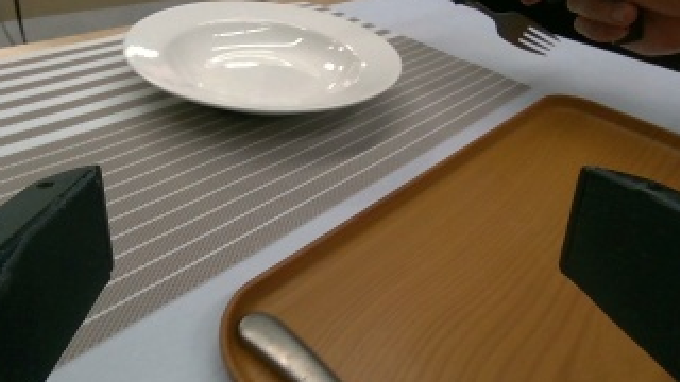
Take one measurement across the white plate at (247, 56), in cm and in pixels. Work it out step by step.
True size ≈ 20.6 cm
Edge pixels: (123, 47), (401, 67)
Size in the image = √((401 − 123)² + (67 − 47)²) = 279 px
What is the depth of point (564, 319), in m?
0.211
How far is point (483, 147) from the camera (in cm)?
32.3
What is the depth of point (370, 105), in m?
0.373
